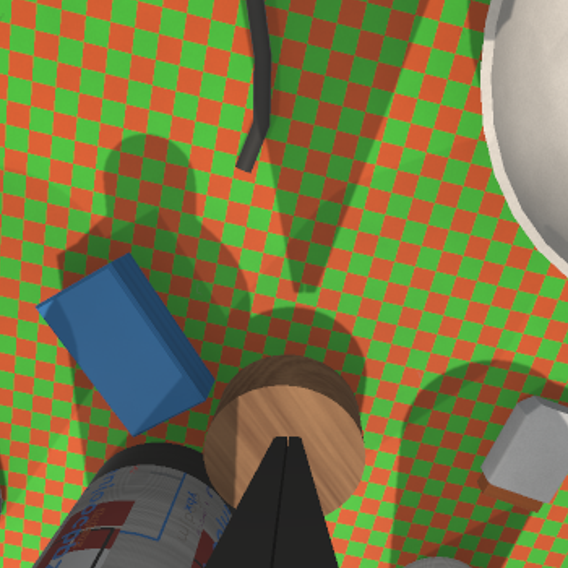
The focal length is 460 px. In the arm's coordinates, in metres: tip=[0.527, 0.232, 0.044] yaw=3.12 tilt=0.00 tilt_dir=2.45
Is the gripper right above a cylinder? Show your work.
Cylinder: pixel (286, 409)
Spot straight below the gripper: (292, 407)
Offset right in the image ≈ -0.002 m
Offset up in the image ≈ 0.000 m
Image right, in the arm's axes = (cos(yaw), sin(yaw)) = (cos(3.12), sin(3.12)) = (-1.000, 0.022)
Image up, in the arm's axes = (-sin(yaw), cos(yaw)) = (-0.022, -1.000)
Move = offset right * image right + offset up * image up = -0.002 * (-1.000, 0.022) + 0.000 * (-0.022, -1.000) = (0.002, 0.000) m
Goal = tip + move = (0.527, 0.232) + (0.002, 0.000) = (0.529, 0.232) m
Distance to move = sqrt(0.002^2 + 0.000^2) = 0.002 m
Lined up (within 0.02 m)? 0.002 < 0.02, so yes
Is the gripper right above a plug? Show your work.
Plug: pixel (533, 453)
Spot straight below the gripper: (292, 407)
Offset right in the image ≈ 0.096 m
Offset up in the image ≈ -0.029 m
Image right, in the arm's axes = (cos(yaw), sin(yaw)) = (cos(3.12), sin(3.12)) = (-1.000, 0.022)
Image up, in the arm's axes = (-sin(yaw), cos(yaw)) = (-0.022, -1.000)
Move = offset right * image right + offset up * image up = 0.096 * (-1.000, 0.022) + (-0.029) * (-0.022, -1.000) = (-0.095, 0.031) m
Goal = tip + move = (0.527, 0.232) + (-0.095, 0.031) = (0.432, 0.263) m
Distance to move = sqrt((-0.095)^2 + 0.031^2) = 0.100 m
Lined up (within 0.02 m)? 0.100 >= 0.02, so no
